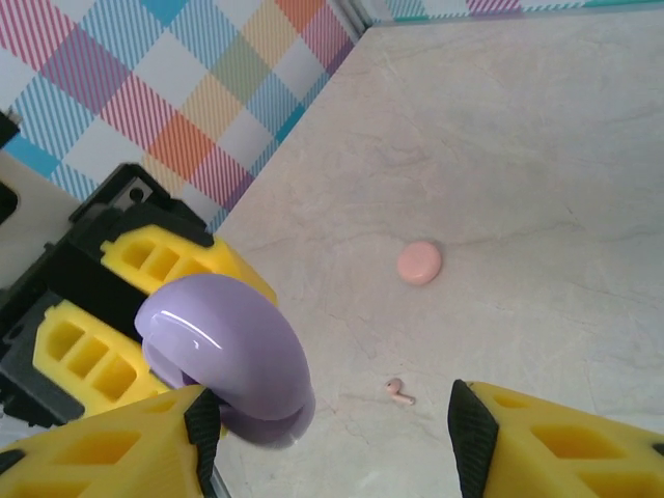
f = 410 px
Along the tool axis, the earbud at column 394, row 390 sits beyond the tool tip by 227 mm.
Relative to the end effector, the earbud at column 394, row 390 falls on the right.
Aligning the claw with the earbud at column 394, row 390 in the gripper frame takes 63 mm right and 224 mm down.
